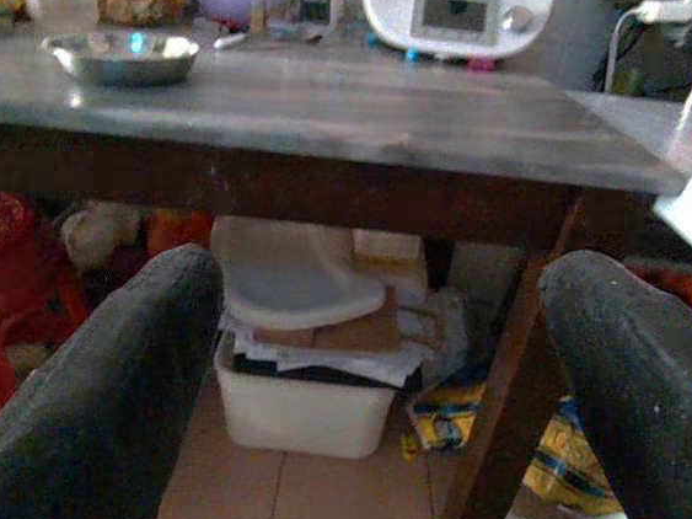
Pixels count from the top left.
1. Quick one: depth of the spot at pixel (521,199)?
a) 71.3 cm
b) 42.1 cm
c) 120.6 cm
b
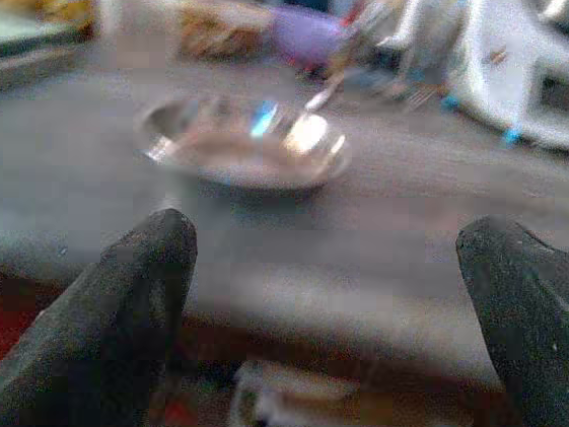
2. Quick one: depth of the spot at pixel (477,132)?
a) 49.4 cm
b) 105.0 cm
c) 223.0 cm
a
